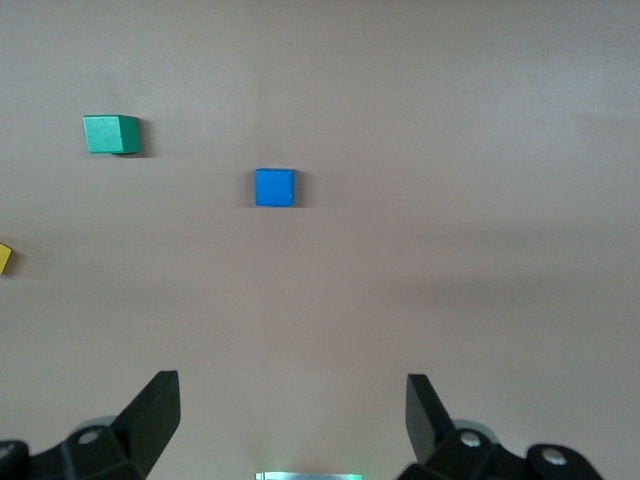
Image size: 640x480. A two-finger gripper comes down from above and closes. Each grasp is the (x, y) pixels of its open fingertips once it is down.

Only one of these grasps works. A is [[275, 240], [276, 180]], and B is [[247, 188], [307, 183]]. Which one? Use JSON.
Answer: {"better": "B", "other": "finger_hits_object"}

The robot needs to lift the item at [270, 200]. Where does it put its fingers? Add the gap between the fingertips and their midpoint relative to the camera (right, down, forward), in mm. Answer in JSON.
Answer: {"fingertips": [[252, 185], [302, 186]], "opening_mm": 74, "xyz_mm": [-66, -80, 563]}

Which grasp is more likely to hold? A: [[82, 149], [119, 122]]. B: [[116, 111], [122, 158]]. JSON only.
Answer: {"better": "B", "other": "finger_hits_object"}

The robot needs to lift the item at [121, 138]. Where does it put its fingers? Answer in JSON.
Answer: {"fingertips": [[110, 102], [119, 167]]}

